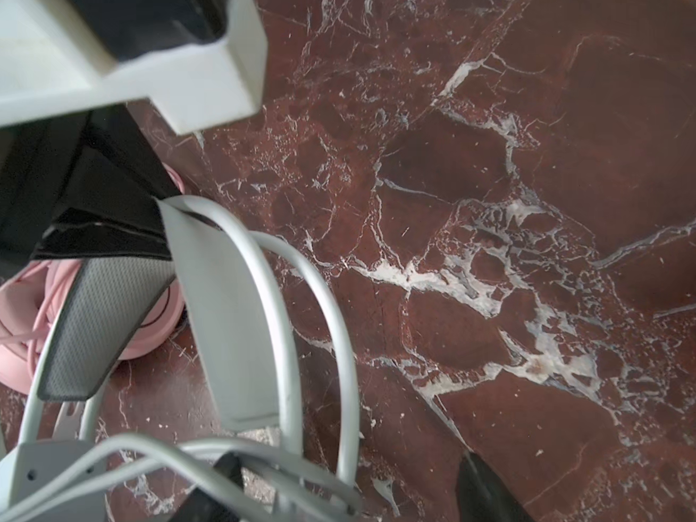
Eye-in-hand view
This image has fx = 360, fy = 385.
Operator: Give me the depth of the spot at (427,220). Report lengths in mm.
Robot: About 279 millimetres from the camera.
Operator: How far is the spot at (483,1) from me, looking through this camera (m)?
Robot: 0.312 metres or so.
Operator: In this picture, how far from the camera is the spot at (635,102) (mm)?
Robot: The camera is 252 millimetres from the spot at (635,102).
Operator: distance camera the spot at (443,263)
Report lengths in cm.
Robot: It's about 26.6 centimetres away.
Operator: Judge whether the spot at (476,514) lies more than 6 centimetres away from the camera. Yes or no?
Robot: Yes
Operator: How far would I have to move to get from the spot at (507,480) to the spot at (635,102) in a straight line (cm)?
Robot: Roughly 25.4 centimetres.
